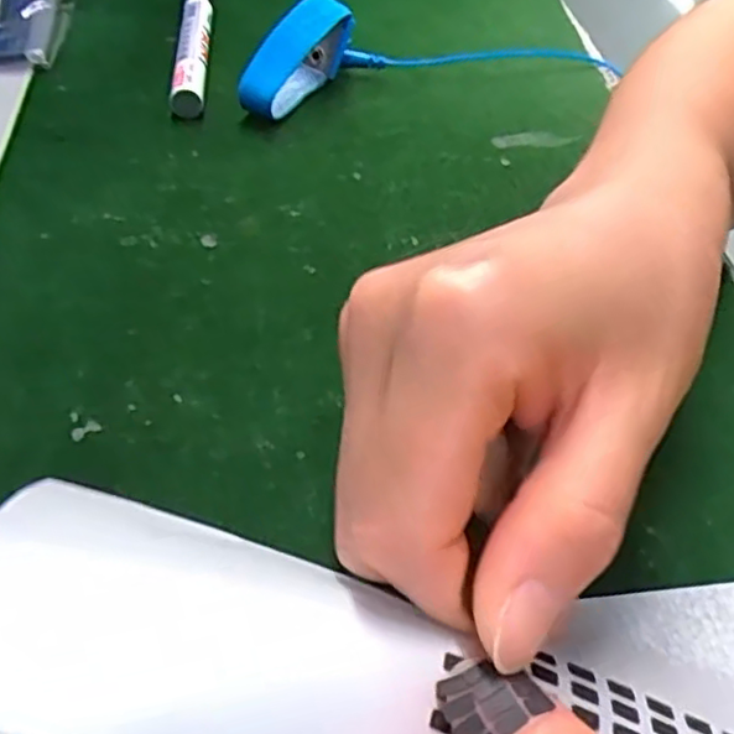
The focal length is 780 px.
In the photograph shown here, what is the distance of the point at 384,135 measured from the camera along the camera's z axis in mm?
363

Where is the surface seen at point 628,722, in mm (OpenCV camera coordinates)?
(48, 66, 144)

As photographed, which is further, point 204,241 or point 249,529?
point 204,241

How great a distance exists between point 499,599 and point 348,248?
7.70 inches

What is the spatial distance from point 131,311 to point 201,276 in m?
0.030

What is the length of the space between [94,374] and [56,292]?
0.043 metres

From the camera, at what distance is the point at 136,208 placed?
0.321m

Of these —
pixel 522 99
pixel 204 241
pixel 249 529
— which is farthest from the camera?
pixel 522 99

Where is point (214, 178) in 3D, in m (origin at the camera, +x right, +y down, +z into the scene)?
(-0.065, -0.081, 0.336)

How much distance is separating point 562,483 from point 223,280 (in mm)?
186

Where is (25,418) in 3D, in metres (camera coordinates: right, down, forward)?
(-0.107, 0.016, 0.247)

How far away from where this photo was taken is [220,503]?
230 mm

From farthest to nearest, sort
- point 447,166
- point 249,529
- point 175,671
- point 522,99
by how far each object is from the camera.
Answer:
point 522,99 > point 447,166 > point 249,529 > point 175,671

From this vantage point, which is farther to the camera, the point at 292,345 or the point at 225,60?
the point at 225,60

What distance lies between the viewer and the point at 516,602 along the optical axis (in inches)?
5.31

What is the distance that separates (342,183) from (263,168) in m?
0.037

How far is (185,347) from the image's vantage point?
0.272m

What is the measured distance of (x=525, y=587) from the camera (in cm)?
13.6

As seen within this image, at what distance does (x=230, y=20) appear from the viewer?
426 millimetres

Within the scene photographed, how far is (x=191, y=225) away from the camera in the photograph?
1.030 ft

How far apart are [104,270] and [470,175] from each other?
16.1cm

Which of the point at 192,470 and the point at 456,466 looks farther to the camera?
the point at 192,470

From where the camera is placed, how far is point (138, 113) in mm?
370
